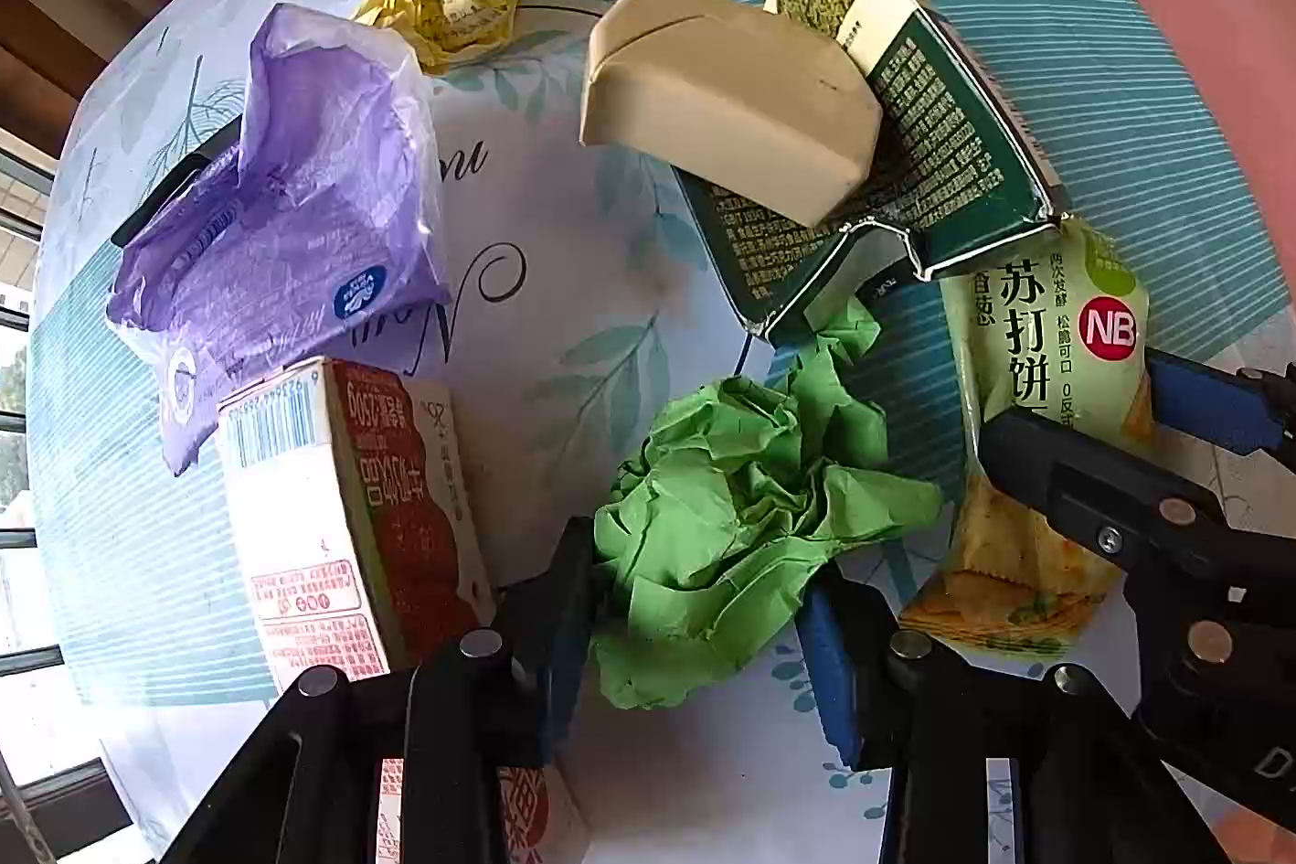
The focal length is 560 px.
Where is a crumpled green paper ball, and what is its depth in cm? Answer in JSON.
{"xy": [740, 514], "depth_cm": 9.4}
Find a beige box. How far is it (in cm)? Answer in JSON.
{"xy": [722, 101], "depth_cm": 8.6}
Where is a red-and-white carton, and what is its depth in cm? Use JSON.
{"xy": [347, 506], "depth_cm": 8.3}
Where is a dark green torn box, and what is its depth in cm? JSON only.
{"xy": [907, 139], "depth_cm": 9.9}
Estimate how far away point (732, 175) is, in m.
0.098
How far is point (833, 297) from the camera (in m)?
0.113
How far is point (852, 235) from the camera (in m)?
0.103
